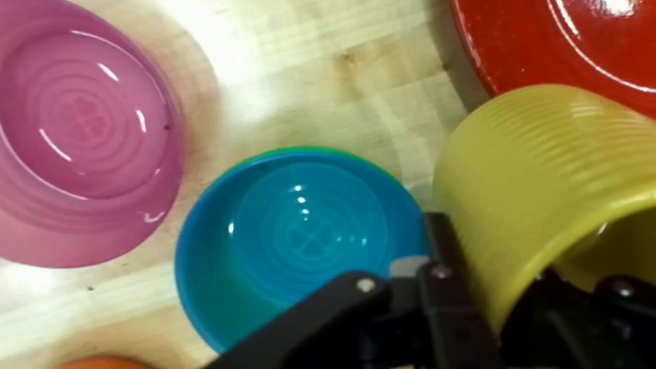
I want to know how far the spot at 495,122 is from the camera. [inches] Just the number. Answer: 6.5
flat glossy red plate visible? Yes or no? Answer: Yes.
